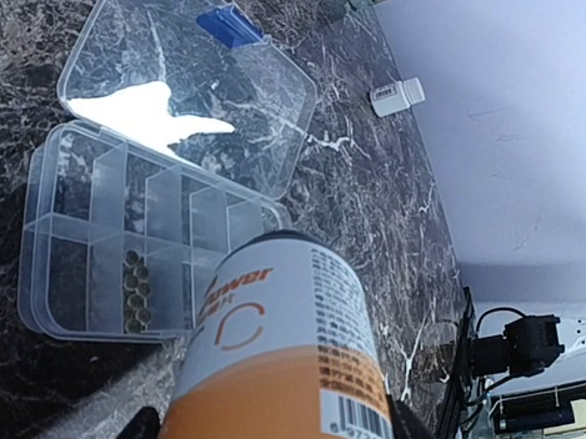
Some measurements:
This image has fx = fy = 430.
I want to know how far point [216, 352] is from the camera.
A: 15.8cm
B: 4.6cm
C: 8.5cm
C
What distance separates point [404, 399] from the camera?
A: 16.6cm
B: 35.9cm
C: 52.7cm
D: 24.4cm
B
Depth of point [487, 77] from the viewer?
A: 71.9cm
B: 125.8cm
A
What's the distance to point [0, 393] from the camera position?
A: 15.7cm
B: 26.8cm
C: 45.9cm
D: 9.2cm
D
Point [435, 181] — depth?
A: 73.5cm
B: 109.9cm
A
